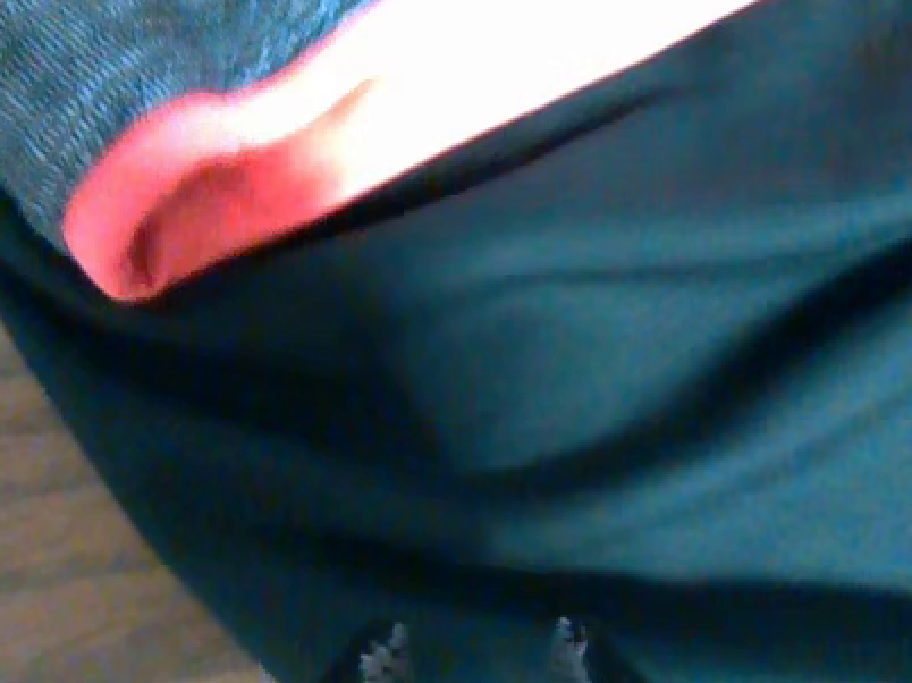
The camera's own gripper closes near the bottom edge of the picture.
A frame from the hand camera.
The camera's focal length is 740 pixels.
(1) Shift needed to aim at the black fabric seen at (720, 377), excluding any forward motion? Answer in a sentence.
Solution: Pointing the fingers straight at the black fabric seen at (720, 377) calls for a shift of 4.8 cm right and 1.1 cm up.
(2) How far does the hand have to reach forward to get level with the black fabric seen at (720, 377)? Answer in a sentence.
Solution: Only counting the approach direction, the black fabric seen at (720, 377) is forward of the fingertip plane by 6.1 cm.
